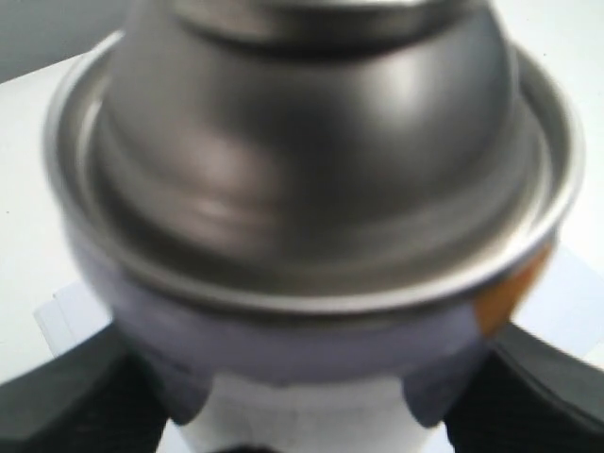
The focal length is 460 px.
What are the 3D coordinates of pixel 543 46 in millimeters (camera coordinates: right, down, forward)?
(229, -150, 443)

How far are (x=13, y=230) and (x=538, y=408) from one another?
12.99 inches

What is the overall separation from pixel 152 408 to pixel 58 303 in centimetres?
22.9

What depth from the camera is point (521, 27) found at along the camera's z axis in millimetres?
457

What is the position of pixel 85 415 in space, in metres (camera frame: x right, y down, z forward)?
(-0.031, 0.031, 0.069)

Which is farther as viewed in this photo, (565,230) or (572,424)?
(565,230)

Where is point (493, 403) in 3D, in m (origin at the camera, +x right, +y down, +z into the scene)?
(0.033, 0.034, 0.081)

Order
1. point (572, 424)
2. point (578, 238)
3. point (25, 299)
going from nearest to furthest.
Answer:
point (572, 424)
point (25, 299)
point (578, 238)

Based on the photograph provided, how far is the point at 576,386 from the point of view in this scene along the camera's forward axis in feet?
0.229

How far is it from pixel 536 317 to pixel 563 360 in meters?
0.254

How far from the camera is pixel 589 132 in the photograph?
0.388 metres

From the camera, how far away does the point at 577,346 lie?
292mm

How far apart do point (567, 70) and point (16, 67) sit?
0.490 m

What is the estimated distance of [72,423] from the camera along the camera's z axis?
66 millimetres

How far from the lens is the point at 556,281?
31.5cm

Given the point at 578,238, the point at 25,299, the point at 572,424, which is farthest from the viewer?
the point at 578,238

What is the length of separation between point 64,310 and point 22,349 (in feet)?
0.096

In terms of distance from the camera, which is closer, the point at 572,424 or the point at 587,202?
the point at 572,424

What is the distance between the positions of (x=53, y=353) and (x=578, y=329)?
321mm

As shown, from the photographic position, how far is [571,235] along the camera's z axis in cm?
33.3

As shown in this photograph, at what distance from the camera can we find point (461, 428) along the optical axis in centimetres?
9.2

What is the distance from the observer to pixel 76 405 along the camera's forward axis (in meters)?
0.067
